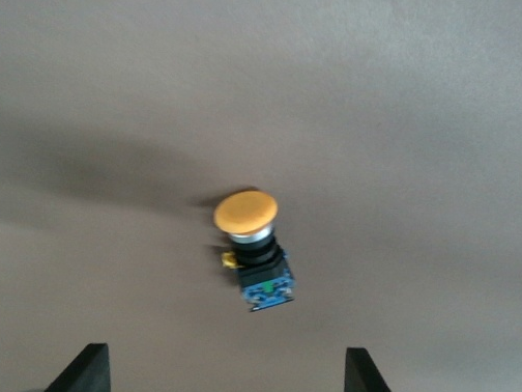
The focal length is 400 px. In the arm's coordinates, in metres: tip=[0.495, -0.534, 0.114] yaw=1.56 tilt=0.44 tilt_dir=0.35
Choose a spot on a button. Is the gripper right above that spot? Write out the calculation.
Button: pixel (252, 250)
Where the gripper would land: (206, 225)
Offset right in the picture ≈ 0.026 m
Offset up in the picture ≈ -0.006 m
Picture right, in the arm's axes = (cos(yaw), sin(yaw)) = (cos(1.56), sin(1.56)) = (0.011, 1.000)
Picture up, in the arm's axes = (-sin(yaw), cos(yaw)) = (-1.000, 0.011)
Move = offset right · picture right + offset up · picture up = 0.026 · (0.011, 1.000) + (-0.006) · (-1.000, 0.011) = (0.006, 0.026) m
Target = tip + move = (0.495, -0.534) + (0.006, 0.026) = (0.501, -0.508) m
Length of the move = √(0.006² + 0.026²) = 0.027 m
Lined up (within 0.02 m)? 0.027 ≥ 0.02, so no
